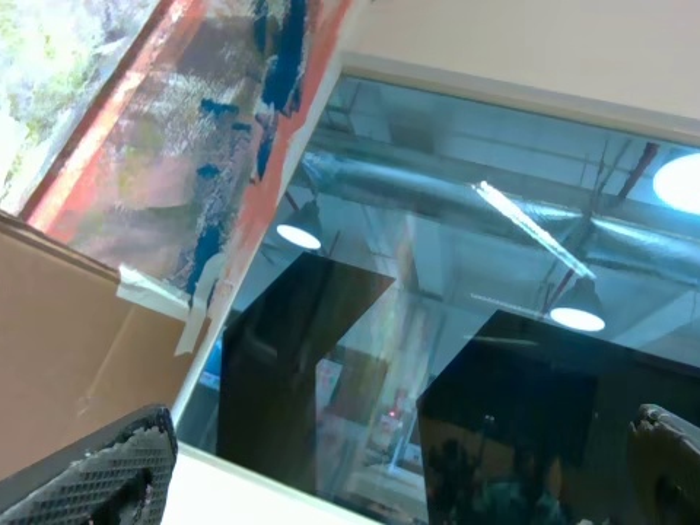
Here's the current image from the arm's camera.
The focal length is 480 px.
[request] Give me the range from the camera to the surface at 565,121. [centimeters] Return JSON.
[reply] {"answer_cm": 102.9}
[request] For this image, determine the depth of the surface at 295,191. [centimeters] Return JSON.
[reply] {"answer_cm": 106.7}
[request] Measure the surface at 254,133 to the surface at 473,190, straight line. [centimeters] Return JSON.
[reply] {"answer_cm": 46.2}
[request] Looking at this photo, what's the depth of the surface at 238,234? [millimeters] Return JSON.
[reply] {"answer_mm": 953}
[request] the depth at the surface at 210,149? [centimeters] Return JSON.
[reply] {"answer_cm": 81.0}
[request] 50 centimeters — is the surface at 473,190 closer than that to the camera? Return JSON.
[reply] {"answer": false}
